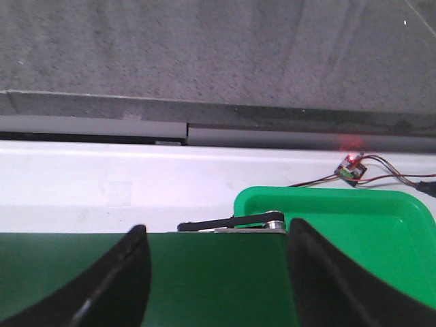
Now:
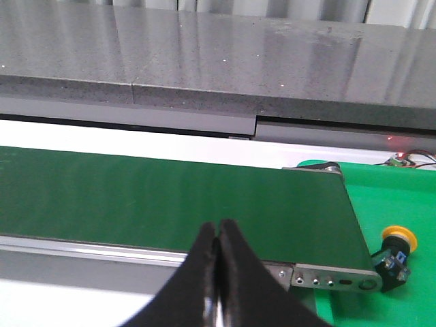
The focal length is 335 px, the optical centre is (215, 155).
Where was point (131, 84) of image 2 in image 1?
[5, 92]
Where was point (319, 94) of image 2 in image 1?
[262, 94]
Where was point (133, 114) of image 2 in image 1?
[21, 122]
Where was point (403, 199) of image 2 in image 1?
[352, 228]
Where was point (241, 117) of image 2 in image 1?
[167, 123]
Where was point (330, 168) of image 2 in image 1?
[273, 223]
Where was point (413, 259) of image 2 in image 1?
hidden
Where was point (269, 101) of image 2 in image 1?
[200, 108]
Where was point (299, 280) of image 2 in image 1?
out of view
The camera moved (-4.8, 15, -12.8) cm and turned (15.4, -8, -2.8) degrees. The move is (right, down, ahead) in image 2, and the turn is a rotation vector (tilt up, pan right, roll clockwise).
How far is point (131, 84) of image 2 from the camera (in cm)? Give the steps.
Match in image 1: (5, 92)
Lens distortion: small
Corrected for the turn = (5, 92) rotated by (-15.4, 8, 2.8) degrees = (69, 176)
Disparity in y = 176 − 84 = 92 px
Pixels from centre = 176 − 155 = 21 px
Depth = (focal length × move down − pixels from centre × move ahead) ÷ disparity = (335 × 15 − 21 × (-12.8)) ÷ 92 = (5025 − (-268.8)) ÷ 92 = 5293.8 ÷ 92 = 57.5 cm
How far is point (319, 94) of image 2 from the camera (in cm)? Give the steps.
Match in image 1: (262, 94)
Lens distortion: small
Corrected for the turn = (262, 94) rotated by (-15.4, 8, 2.8) degrees = (311, 188)
Disparity in y = 188 − 94 = 94 px
Pixels from centre = 188 − 155 = 33 px
Depth = (focal length × move down − pixels from centre × move ahead) ÷ disparity = (335 × 15 − 33 × (-12.8)) ÷ 94 = (5025 − (-422.4)) ÷ 94 = 5447.4 ÷ 94 = 58.0 cm
